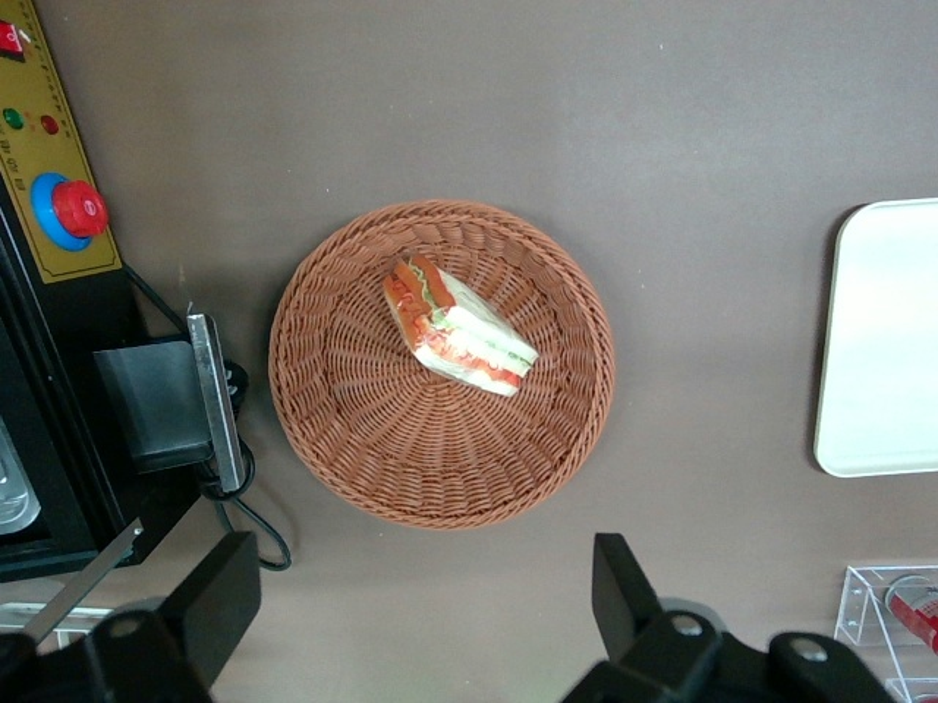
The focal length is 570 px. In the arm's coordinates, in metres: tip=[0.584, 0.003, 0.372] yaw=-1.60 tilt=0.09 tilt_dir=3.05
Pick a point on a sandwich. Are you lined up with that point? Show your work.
Sandwich: pixel (450, 328)
Spot straight below the gripper: (455, 346)
Offset right in the image ≈ -0.002 m
Offset up in the image ≈ 0.014 m
Image right, in the arm's axes = (cos(yaw), sin(yaw)) = (cos(-1.60), sin(-1.60)) = (-0.029, -1.000)
Image up, in the arm's axes = (-sin(yaw), cos(yaw)) = (1.000, -0.029)
Move = offset right × image right + offset up × image up = -0.002 × (-0.029, -1.000) + 0.014 × (1.000, -0.029) = (0.014, 0.002) m
Target = tip + move = (0.584, 0.003) + (0.014, 0.002) = (0.598, 0.005) m
Length of the move = √(0.014² + 0.002²) = 0.014 m
Lined up (within 0.02 m)? 0.014 < 0.02, so yes
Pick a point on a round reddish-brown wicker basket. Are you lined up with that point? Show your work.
Round reddish-brown wicker basket: pixel (425, 450)
Spot straight below the gripper: (455, 346)
Offset right in the image ≈ -0.033 m
Offset up in the image ≈ -0.128 m
Image right, in the arm's axes = (cos(yaw), sin(yaw)) = (cos(-1.60), sin(-1.60)) = (-0.029, -1.000)
Image up, in the arm's axes = (-sin(yaw), cos(yaw)) = (1.000, -0.029)
Move = offset right × image right + offset up × image up = -0.033 × (-0.029, -1.000) + (-0.128) × (1.000, -0.029) = (-0.127, 0.037) m
Target = tip + move = (0.584, 0.003) + (-0.127, 0.037) = (0.457, 0.040) m
Length of the move = √((-0.127)² + 0.037²) = 0.132 m
Lined up (within 0.02 m)? 0.132 ≥ 0.02, so no
